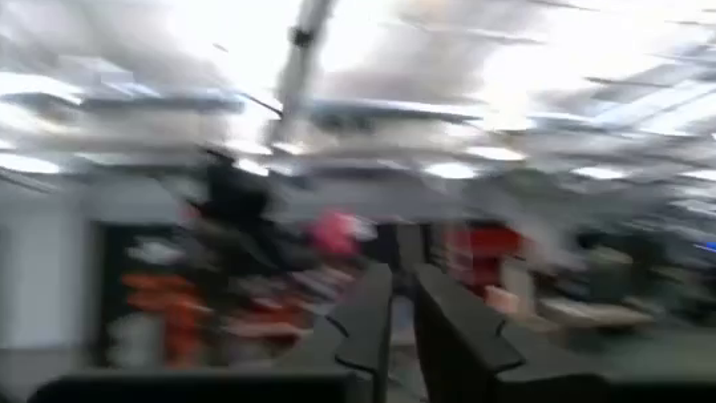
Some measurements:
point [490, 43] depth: 3.40 m
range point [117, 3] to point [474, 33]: 2.55 m
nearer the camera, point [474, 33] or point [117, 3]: point [117, 3]
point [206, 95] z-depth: 3.47 m
